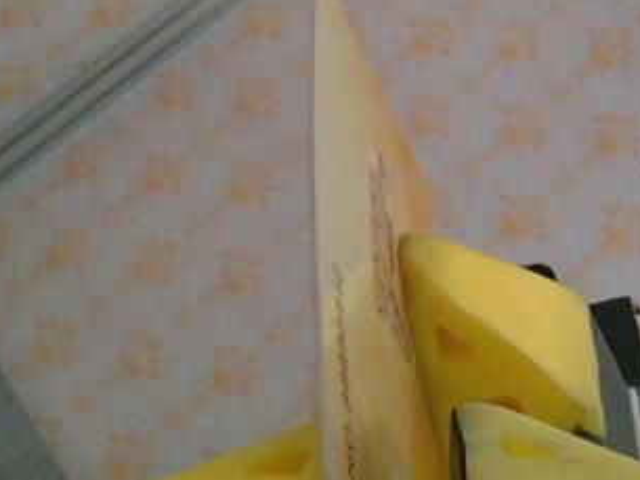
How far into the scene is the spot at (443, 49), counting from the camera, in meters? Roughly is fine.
0.85 m

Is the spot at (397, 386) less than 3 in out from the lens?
no

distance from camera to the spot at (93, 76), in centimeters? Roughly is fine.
90 cm

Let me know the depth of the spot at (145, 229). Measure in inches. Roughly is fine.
34 in

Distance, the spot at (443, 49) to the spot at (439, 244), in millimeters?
749 mm

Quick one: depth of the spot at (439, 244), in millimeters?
132 mm

